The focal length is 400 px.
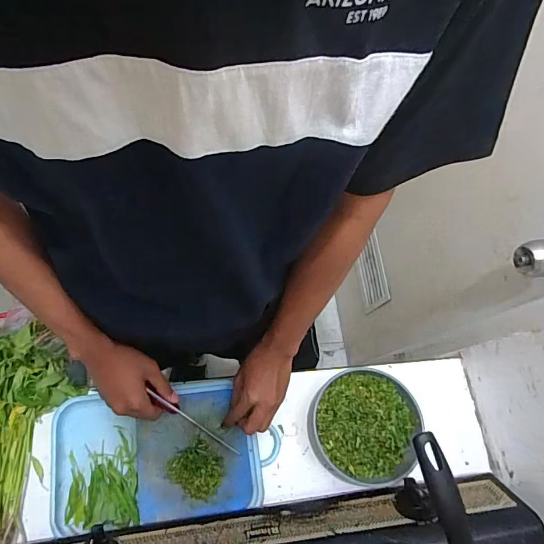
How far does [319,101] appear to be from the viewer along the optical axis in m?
0.25

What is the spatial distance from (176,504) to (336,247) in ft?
1.40

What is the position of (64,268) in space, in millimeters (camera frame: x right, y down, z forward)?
(-224, -4, 413)

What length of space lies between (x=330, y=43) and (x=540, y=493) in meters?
0.65

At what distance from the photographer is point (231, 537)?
511 mm

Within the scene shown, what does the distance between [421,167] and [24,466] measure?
651 mm

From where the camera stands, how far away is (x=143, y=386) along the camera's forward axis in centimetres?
53.4

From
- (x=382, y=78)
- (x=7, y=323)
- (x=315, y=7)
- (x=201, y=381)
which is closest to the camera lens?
(x=315, y=7)

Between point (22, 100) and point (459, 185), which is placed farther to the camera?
point (459, 185)

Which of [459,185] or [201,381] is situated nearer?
[201,381]

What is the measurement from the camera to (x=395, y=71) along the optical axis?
24.0cm

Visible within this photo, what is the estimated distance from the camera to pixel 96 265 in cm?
38.7

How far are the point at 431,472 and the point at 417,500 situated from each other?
0.12 metres

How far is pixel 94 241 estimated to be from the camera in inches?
13.92

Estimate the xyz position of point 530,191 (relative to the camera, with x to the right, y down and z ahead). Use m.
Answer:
(0.393, -0.124, 0.671)

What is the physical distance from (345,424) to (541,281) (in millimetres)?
360

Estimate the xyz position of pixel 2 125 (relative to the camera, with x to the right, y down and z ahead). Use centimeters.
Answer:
(-16.6, -9.0, 23.2)

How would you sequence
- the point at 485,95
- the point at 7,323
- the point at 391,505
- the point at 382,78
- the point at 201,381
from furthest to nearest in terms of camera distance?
1. the point at 7,323
2. the point at 201,381
3. the point at 391,505
4. the point at 485,95
5. the point at 382,78

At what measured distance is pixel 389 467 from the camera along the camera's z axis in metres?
0.59

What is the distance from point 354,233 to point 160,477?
0.45 meters

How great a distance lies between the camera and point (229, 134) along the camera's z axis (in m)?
0.24

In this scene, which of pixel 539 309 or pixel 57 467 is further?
pixel 539 309

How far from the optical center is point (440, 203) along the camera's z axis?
923mm
